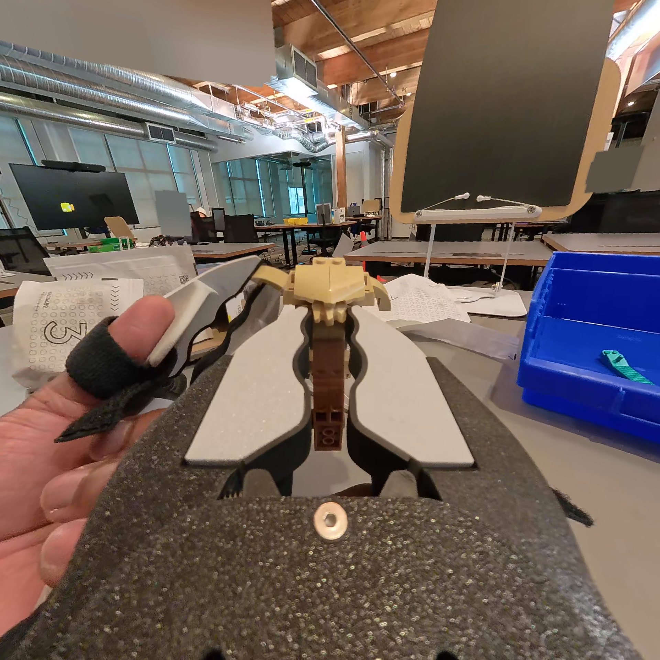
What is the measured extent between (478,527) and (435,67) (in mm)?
759

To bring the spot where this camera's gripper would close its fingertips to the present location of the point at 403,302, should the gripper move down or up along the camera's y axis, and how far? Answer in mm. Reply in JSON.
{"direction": "up", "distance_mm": 34}

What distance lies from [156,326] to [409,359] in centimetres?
11.1

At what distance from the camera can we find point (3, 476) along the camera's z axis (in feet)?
0.31

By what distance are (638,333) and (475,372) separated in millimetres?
264

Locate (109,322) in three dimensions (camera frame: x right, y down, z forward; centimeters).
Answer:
(-9.7, -0.3, 12.2)

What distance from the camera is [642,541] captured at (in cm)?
15.6

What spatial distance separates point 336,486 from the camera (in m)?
0.20

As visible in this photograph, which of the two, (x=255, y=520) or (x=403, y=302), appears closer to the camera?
(x=255, y=520)

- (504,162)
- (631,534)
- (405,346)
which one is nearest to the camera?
(405,346)

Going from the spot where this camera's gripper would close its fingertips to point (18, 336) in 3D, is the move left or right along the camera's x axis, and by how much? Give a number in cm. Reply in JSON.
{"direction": "left", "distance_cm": 36.3}

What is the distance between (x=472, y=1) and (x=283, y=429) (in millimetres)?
836

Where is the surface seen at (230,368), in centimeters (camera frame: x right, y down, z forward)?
(-3.2, 1.2, 8.9)

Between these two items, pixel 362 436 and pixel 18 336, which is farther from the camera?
pixel 18 336

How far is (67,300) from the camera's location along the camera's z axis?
1.124ft

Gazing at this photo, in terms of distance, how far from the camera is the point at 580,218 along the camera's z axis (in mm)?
1936

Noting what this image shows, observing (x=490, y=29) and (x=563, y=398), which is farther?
(x=490, y=29)

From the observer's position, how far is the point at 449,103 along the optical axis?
52.9cm

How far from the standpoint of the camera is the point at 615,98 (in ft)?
1.35

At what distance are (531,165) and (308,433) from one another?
2.004 ft

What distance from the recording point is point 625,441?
22.0 cm

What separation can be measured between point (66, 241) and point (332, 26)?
5.13 metres

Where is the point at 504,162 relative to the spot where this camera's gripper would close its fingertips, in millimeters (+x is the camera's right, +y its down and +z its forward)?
(309, -287, 346)

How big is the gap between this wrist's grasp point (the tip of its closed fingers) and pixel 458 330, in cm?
28.4

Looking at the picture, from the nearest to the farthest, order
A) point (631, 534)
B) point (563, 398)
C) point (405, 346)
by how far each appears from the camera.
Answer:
point (405, 346)
point (631, 534)
point (563, 398)

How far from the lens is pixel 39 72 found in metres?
3.60

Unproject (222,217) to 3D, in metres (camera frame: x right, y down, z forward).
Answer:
(-1.479, -1.550, 3.813)
